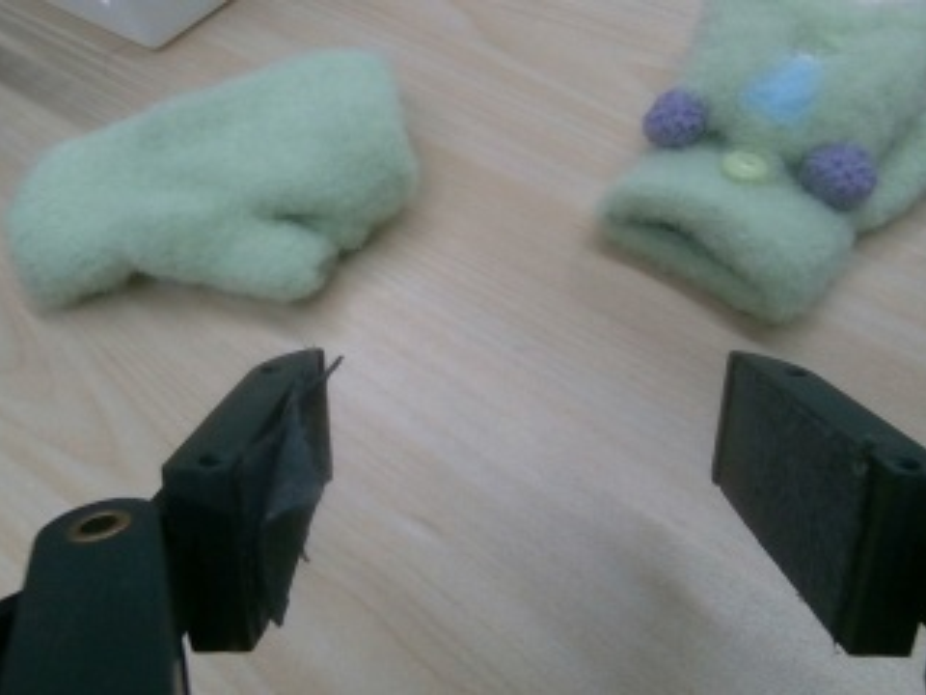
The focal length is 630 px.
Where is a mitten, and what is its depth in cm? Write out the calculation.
Pixel: (800, 131)
Endpoints: (684, 74), (916, 199)
Size in pixels = sqrt((916 - 684)^2 + (199 - 74)^2) = 264 px
Physical size: about 6.9 cm
Depth = focal length * physical size / size in pixels = 630 * 6.9 / 264 = 16.5 cm
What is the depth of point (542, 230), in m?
0.175
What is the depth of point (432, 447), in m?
0.143
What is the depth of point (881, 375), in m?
0.142
